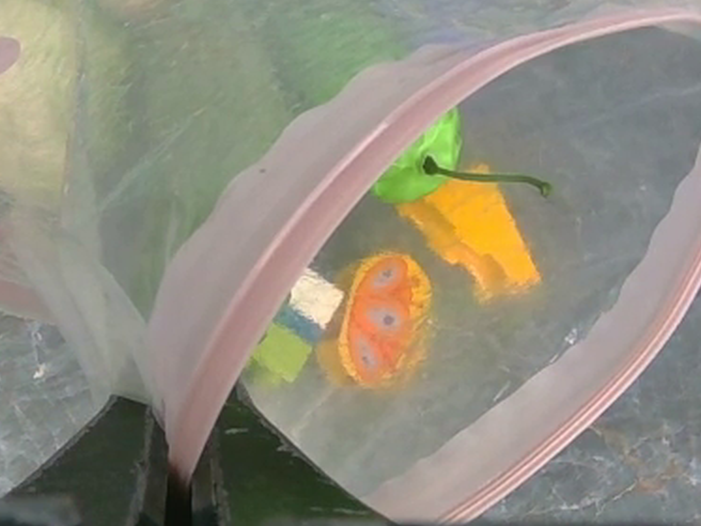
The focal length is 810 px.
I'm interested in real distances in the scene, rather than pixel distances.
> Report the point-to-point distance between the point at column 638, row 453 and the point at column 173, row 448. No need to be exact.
40 cm
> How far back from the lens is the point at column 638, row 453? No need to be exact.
45 cm
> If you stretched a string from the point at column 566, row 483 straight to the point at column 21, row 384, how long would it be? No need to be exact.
27 cm
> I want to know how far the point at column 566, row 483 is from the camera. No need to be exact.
43 cm
